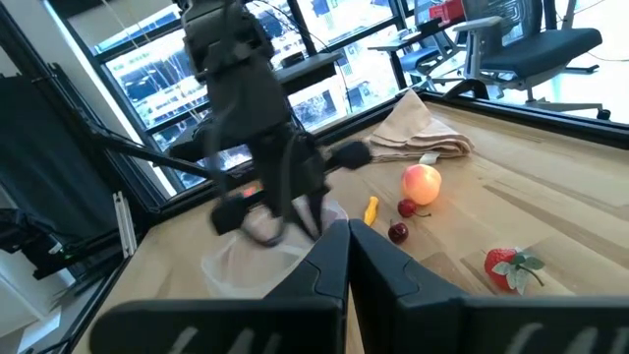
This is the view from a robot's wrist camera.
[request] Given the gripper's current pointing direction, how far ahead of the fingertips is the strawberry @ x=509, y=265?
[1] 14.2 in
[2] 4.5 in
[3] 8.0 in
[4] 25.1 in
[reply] [2]
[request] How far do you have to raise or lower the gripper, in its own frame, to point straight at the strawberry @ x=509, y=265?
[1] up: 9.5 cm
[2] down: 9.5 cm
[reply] [2]
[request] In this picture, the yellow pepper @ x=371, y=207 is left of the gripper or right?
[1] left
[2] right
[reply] [2]
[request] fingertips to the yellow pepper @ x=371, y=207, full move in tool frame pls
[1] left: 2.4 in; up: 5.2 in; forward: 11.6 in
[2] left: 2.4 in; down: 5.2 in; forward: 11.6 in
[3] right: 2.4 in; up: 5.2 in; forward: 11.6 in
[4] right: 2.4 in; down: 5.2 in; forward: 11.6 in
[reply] [4]
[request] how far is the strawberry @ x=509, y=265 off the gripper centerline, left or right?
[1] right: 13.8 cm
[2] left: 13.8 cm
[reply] [1]
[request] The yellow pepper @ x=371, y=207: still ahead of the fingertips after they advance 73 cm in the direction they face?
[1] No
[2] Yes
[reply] [1]
